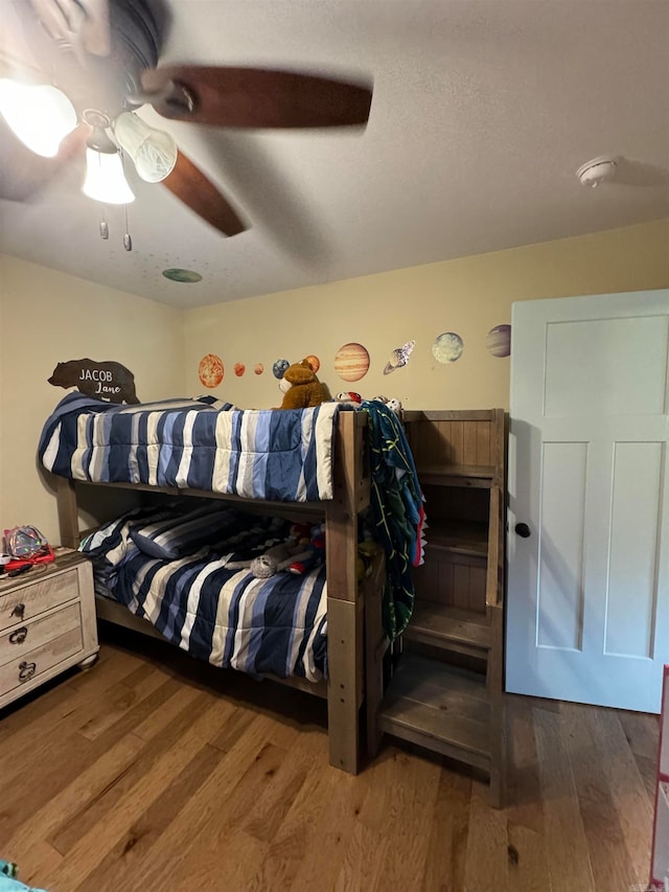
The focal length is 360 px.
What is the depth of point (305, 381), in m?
2.113
